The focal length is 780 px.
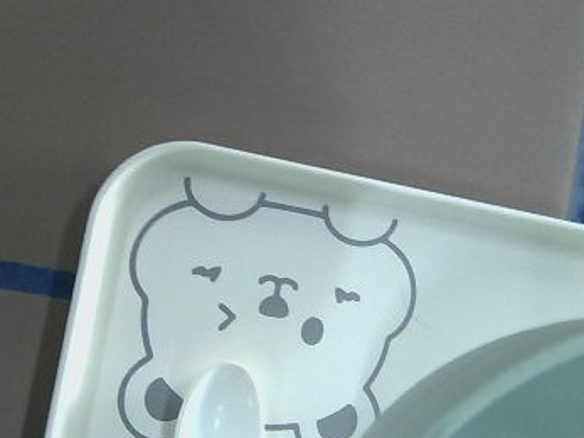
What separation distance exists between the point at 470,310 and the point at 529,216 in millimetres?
45

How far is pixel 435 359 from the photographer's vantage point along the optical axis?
316mm

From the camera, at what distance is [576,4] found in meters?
0.340

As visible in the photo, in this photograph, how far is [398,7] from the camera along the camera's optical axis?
12.40 inches

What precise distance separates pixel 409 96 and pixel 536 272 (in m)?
0.090

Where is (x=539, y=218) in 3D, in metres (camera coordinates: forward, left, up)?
(0.326, -0.100, 0.000)

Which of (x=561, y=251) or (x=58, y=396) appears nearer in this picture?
(x=58, y=396)

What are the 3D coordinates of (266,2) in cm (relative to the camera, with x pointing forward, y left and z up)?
(29.8, 1.0, 8.2)

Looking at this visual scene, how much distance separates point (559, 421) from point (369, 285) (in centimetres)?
12.7

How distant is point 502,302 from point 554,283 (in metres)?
0.025

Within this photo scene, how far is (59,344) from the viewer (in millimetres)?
272

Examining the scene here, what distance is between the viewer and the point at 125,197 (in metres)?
0.274

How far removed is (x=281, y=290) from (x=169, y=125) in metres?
0.075

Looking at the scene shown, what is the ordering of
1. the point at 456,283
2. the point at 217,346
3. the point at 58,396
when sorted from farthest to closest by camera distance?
1. the point at 456,283
2. the point at 217,346
3. the point at 58,396

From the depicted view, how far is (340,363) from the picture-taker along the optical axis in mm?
303

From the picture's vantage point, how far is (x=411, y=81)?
0.316 m

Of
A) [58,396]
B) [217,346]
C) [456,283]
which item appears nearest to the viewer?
[58,396]

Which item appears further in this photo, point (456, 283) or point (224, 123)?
point (456, 283)

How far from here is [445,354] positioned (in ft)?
1.042

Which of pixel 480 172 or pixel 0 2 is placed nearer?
pixel 0 2

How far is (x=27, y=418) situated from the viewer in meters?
0.268

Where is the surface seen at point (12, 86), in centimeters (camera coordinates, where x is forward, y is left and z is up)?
(26.9, 9.8, 4.6)

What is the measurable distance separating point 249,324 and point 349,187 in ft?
0.212
